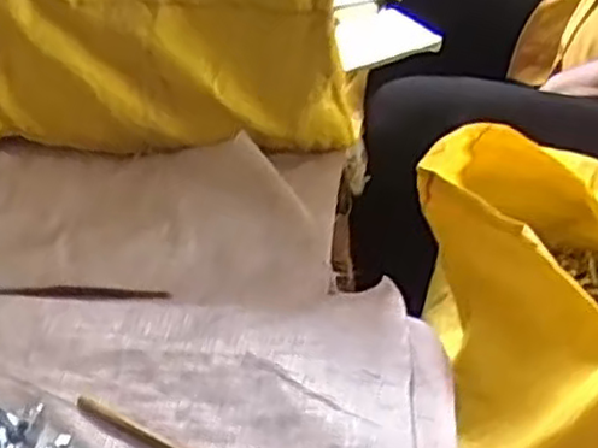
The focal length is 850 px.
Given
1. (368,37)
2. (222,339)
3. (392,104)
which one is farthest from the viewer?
(368,37)

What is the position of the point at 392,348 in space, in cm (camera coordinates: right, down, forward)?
(5.4, 7.3, 51.7)

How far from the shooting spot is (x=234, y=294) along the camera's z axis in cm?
58.2

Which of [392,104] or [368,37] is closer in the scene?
[392,104]

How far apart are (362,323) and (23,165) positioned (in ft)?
1.11

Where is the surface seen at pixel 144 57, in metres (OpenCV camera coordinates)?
(-0.120, -0.129, 0.637)

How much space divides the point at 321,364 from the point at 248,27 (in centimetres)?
25.9

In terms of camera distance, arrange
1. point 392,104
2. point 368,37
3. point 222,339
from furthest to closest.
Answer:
point 368,37, point 392,104, point 222,339

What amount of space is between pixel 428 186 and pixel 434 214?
0.02 meters

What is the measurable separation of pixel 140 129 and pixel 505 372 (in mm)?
334

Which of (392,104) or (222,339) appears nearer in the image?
(222,339)

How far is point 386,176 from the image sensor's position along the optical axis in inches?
33.12

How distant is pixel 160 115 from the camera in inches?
26.64

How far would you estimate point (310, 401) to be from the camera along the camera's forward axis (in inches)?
19.05

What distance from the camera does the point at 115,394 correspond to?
1.627ft

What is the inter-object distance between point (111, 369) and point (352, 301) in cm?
16.3

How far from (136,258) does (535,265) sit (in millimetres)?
274

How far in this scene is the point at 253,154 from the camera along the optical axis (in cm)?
65.0

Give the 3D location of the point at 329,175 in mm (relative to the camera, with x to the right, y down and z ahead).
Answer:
(24, -40, 684)

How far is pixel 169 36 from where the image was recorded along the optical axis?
0.62 metres

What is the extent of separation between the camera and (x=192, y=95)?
660 mm

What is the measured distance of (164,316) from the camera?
1.789 feet

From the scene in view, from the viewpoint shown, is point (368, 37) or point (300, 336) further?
point (368, 37)
